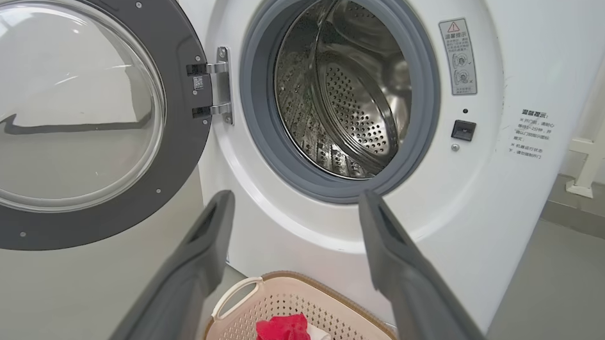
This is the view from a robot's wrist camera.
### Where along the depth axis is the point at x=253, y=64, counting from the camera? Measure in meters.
0.521 m

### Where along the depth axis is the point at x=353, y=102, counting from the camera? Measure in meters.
0.786 m

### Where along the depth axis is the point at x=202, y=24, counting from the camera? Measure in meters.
0.526 m

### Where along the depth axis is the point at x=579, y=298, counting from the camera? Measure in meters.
0.761 m

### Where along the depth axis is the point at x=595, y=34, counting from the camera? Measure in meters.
0.266 m

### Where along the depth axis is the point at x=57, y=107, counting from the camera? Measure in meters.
0.417 m

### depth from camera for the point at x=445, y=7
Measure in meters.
0.335 m

